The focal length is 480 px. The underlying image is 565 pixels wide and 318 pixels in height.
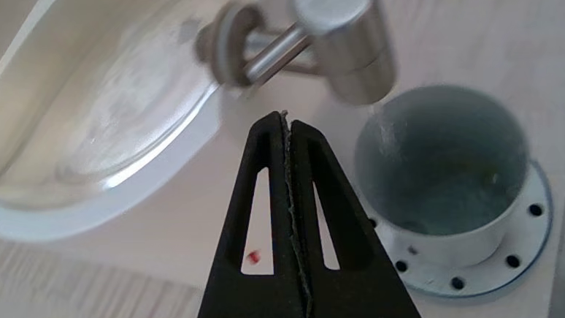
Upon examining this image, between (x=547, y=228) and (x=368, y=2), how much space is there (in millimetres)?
224

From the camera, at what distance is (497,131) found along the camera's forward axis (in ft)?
0.771

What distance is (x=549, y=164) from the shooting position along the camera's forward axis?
35.0 centimetres

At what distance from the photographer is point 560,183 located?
0.343 m

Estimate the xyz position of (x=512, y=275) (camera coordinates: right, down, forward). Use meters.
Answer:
(0.133, 0.068, 0.291)

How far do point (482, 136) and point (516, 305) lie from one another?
0.144 metres

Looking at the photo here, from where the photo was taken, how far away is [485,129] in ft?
0.796

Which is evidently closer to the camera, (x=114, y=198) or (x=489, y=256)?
(x=114, y=198)

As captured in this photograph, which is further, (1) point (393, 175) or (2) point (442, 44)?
(2) point (442, 44)

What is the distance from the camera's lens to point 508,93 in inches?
14.98

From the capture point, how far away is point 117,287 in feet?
1.479

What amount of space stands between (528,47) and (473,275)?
0.195m

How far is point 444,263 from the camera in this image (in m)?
0.296

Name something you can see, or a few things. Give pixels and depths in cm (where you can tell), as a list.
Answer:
- round perforated tray [529,239]: 29.5 cm
- grey-blue cup [447,172]
- steel dispenser tap [339,38]: 13.8 cm

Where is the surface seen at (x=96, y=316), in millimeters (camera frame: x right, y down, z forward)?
(-180, 152, 448)

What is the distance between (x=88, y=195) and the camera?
177mm

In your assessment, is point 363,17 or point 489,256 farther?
point 489,256
